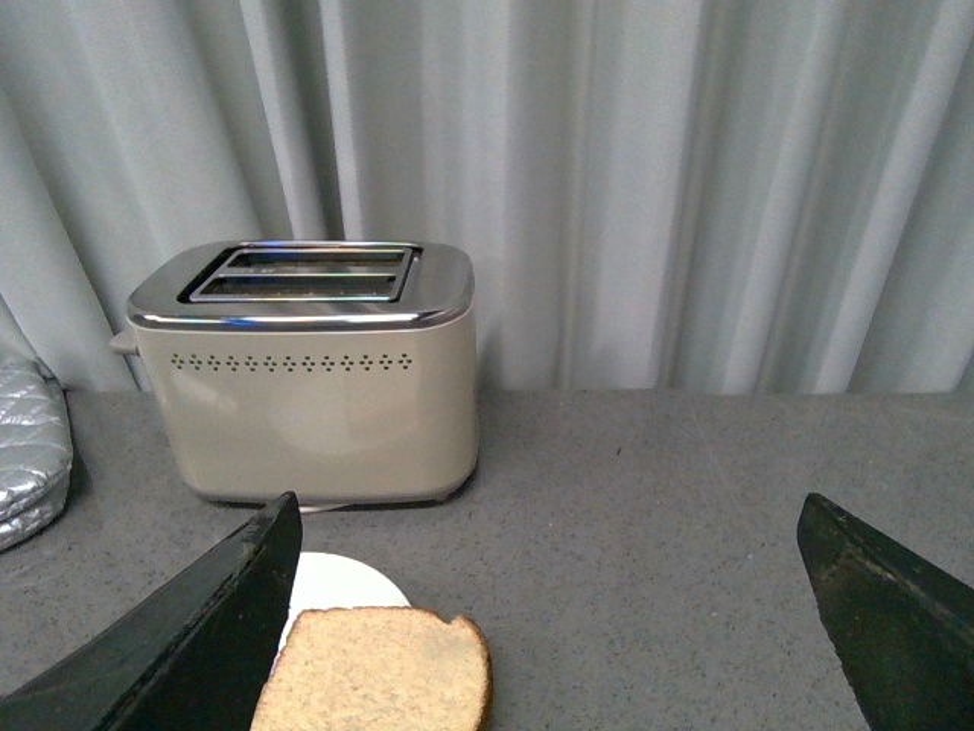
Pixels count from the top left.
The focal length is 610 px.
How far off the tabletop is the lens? 0.353m
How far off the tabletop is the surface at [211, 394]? 0.123m
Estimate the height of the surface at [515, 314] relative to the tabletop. 0.090m
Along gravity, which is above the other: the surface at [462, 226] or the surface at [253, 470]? the surface at [462, 226]
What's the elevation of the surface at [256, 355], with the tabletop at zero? 0.156m
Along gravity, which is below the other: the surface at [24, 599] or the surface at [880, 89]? the surface at [24, 599]
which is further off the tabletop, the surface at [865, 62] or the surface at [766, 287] the surface at [865, 62]
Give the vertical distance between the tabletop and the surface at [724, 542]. 0.000m
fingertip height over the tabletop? 0.284m
